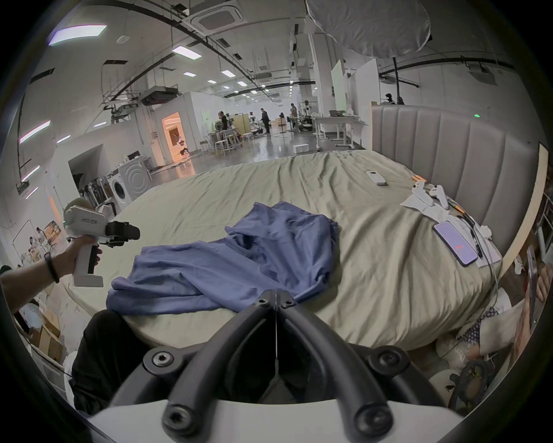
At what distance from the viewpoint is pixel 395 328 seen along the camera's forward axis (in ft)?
0.59

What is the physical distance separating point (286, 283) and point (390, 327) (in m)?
0.20

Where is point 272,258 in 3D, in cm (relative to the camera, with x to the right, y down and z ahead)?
(-0.9, 7.8, 34.3)

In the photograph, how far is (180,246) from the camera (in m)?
0.41

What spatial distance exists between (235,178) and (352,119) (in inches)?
126.43

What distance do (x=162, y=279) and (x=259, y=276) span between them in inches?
9.83

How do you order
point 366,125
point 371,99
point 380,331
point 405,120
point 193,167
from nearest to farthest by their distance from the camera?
point 380,331 → point 405,120 → point 371,99 → point 366,125 → point 193,167

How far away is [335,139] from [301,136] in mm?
1782

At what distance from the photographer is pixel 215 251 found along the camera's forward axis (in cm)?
38.7

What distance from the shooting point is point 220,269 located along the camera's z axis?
13.34 inches

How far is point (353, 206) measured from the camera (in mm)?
475

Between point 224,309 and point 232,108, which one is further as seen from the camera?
point 232,108

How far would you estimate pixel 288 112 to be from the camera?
636.8 cm

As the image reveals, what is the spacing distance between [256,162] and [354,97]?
137.83 inches

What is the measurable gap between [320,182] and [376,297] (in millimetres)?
505

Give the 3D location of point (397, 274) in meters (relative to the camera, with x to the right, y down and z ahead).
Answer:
(0.239, 0.105, 0.256)

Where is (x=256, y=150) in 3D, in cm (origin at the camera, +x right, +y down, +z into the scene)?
(-60.0, -213.2, 455.8)

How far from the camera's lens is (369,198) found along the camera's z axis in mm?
498

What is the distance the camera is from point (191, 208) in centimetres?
64.1

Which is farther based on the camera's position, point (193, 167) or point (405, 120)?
point (193, 167)

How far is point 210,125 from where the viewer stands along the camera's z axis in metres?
6.24

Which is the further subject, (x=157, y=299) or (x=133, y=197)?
(x=133, y=197)

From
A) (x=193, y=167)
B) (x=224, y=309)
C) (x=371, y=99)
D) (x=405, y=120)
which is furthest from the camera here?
(x=193, y=167)
